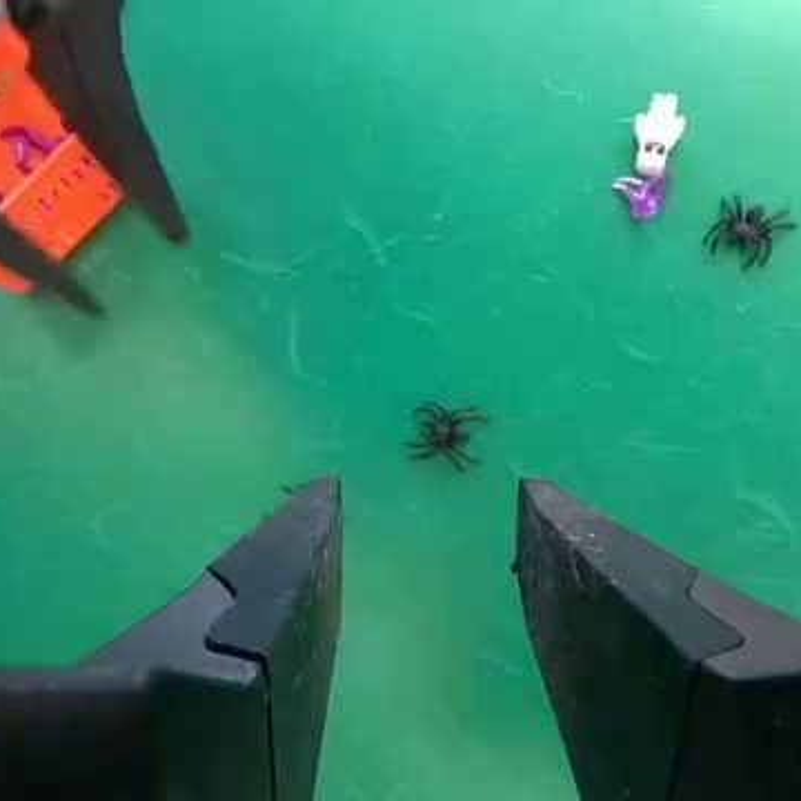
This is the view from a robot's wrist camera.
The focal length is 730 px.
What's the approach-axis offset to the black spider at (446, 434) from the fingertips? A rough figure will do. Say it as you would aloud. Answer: Seven inches.
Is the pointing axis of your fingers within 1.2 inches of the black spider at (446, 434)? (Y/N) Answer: N.
